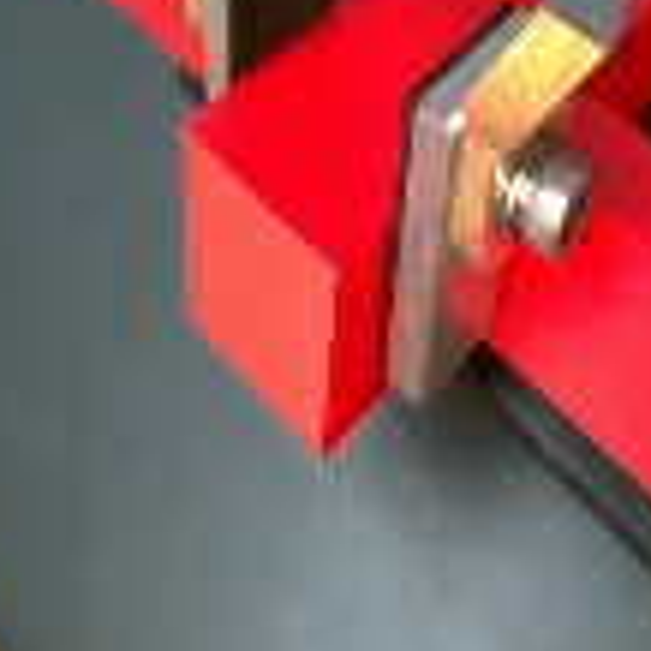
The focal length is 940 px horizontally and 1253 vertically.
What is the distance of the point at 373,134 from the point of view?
153 mm

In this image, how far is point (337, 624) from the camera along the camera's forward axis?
21.2 centimetres

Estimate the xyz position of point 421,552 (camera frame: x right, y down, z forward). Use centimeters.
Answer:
(2.1, 3.9, 20.9)

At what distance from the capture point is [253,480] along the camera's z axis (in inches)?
8.82

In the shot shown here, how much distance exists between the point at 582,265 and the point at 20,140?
6.70 inches

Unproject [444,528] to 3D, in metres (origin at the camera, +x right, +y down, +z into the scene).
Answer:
(0.027, 0.034, 0.208)

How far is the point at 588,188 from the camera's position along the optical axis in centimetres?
13.2

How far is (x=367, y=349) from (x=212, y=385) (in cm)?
8.6

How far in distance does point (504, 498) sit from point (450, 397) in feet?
0.069

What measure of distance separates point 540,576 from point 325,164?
9.2 centimetres

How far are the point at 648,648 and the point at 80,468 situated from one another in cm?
14.0

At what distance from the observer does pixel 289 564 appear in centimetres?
21.8

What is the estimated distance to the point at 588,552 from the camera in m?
0.198

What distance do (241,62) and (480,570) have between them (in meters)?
0.099

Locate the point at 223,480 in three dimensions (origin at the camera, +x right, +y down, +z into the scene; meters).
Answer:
(-0.025, 0.029, 0.226)

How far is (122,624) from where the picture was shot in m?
0.228

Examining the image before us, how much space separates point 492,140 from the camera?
123 mm

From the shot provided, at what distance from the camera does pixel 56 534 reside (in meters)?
0.238
